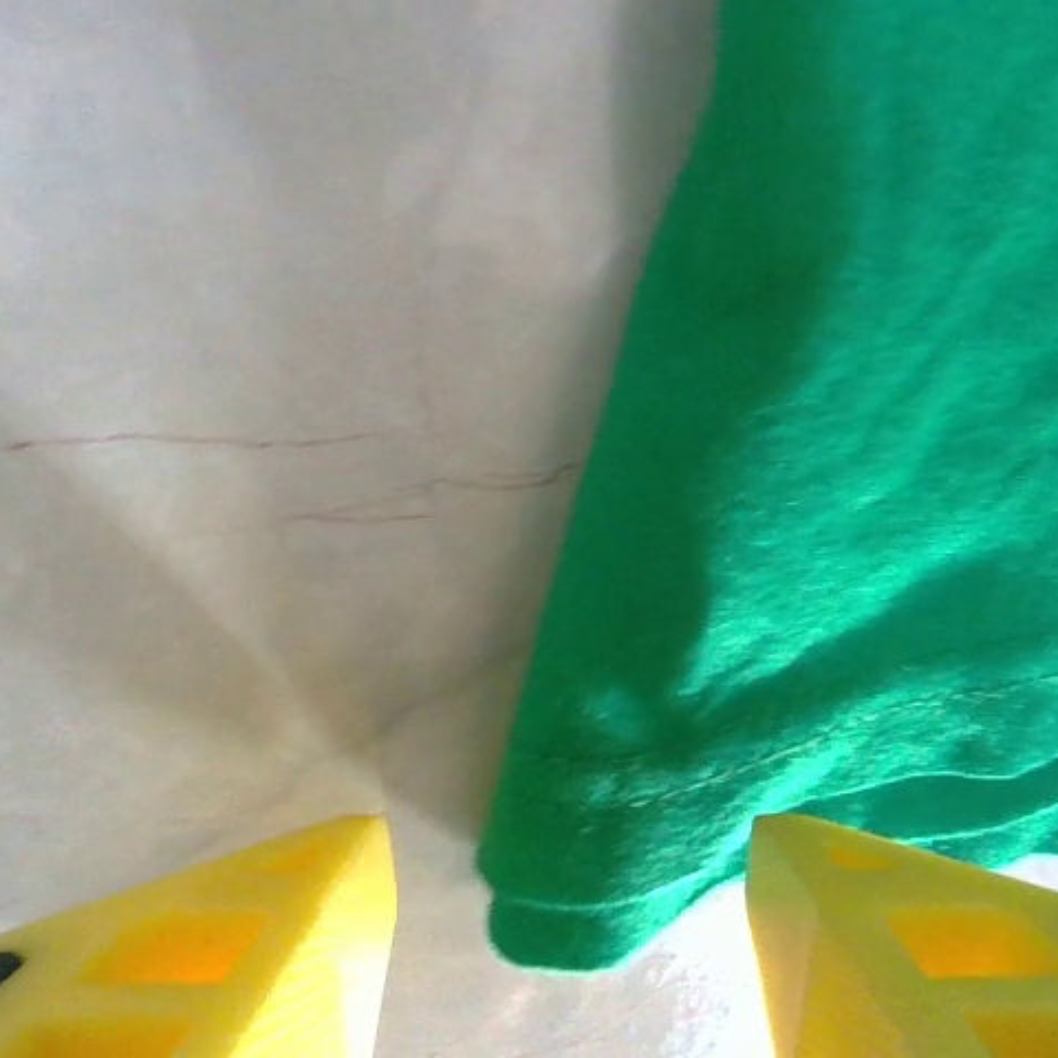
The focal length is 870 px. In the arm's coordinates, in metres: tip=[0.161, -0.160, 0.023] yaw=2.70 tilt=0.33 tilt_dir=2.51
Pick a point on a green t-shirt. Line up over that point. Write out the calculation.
Green t-shirt: pixel (609, 882)
Spot straight below the gripper: (554, 821)
Error right in the image ~ 0.006 m
Error up in the image ~ -0.010 m
Image right, in the arm's axes = (cos(yaw), sin(yaw)) = (cos(2.70), sin(2.70)) = (-0.904, 0.427)
Image up, in the arm's axes = (-sin(yaw), cos(yaw)) = (-0.427, -0.904)
Move = error right * image right + error up * image up = 0.006 * (-0.904, 0.427) + (-0.010) * (-0.427, -0.904) = (-0.001, 0.012) m
New position = tip + move = (0.161, -0.160) + (-0.001, 0.012) = (0.160, -0.148) m
Length of the move = sqrt((-0.001)**2 + 0.012**2) = 0.012 m
Lined up before moving (within 0.02 m)? 0.012 < 0.02, so yes
